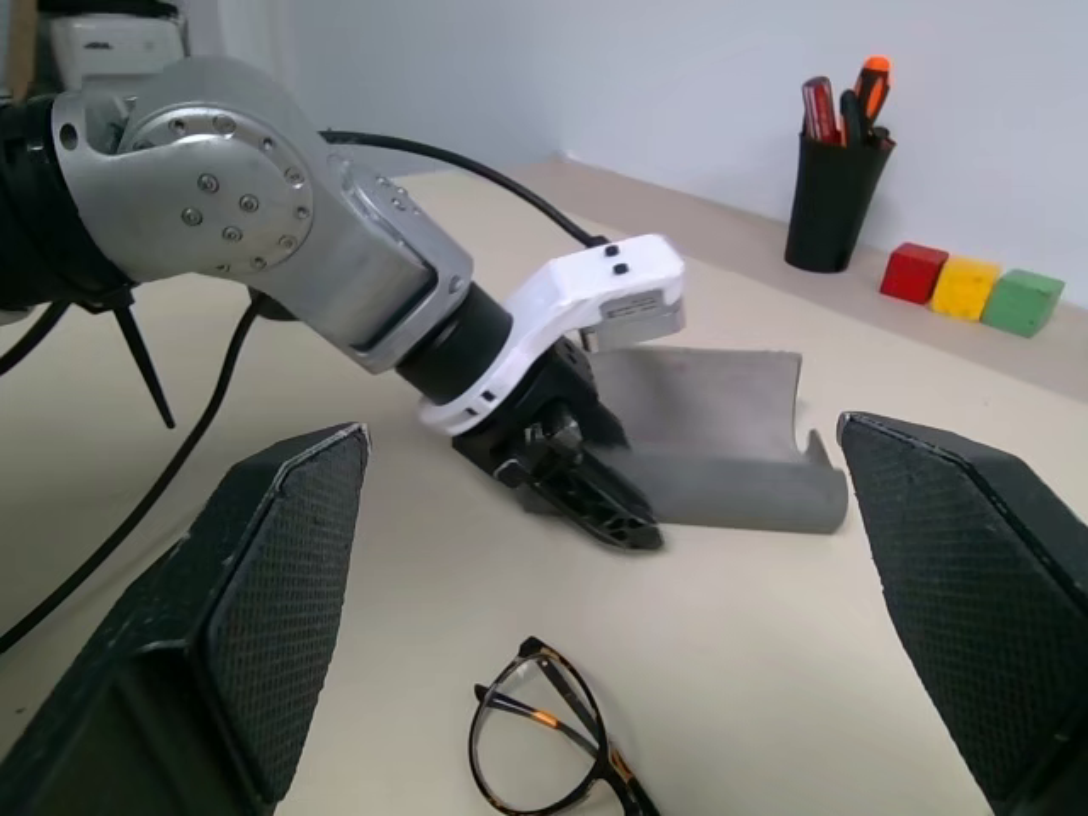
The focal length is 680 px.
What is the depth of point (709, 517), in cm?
31.9
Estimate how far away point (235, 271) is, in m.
0.22
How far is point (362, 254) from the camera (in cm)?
23.1
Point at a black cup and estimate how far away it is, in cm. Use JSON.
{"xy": [821, 187], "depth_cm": 59.3}
